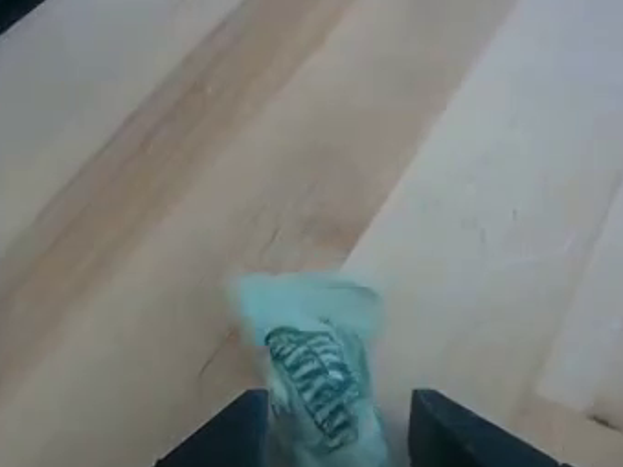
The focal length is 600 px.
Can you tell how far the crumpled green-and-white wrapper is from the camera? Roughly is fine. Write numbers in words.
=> eleven centimetres
